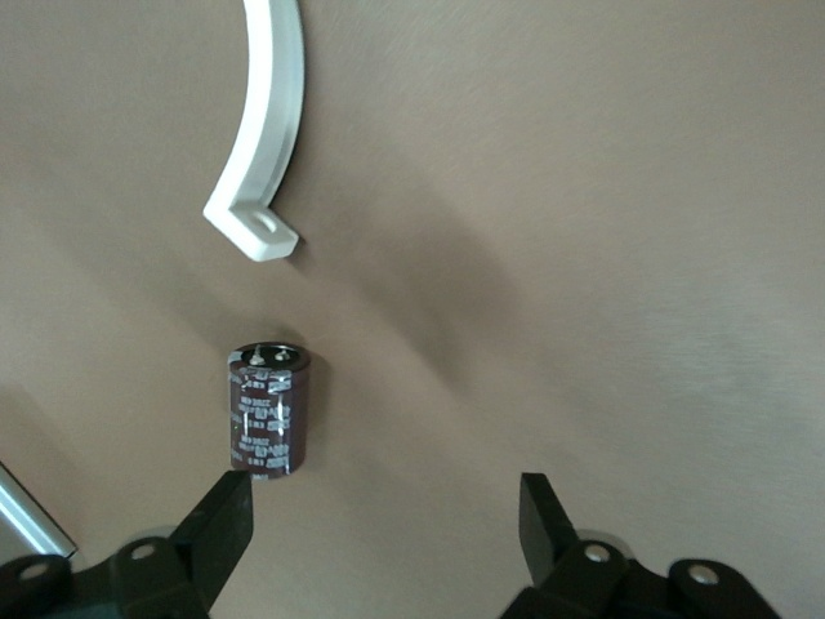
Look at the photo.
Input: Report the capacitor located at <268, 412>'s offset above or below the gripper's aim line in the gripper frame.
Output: The gripper-frame vertical offset from the gripper line to the capacitor located at <268, 412> comes out to 24 mm up.
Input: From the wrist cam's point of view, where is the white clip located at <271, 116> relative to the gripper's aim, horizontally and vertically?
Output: To face the white clip located at <271, 116> head-on, the hand should translate 36 mm left and 125 mm up.
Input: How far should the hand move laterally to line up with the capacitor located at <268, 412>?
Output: Seen from the wrist camera, the capacitor located at <268, 412> is offset from the fingertips by 45 mm left.
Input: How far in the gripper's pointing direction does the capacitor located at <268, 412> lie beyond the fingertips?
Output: The approach-axis offset between the TCP and the capacitor located at <268, 412> is 24 mm.
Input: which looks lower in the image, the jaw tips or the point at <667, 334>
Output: In the image, the jaw tips appear lower than the point at <667, 334>.
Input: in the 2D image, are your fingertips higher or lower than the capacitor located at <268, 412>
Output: In the 2D image, the fingertips appear lower than the capacitor located at <268, 412>.
